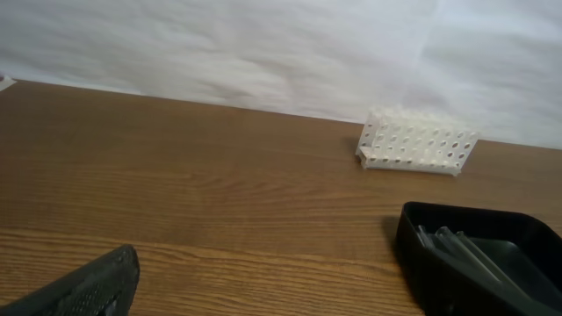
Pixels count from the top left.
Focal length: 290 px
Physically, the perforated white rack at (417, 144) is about 0.181 m in length.
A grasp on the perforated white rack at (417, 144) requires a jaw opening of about 0.098 m.
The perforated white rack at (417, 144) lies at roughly 0.464 m from the camera.
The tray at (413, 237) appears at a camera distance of 0.307 m.
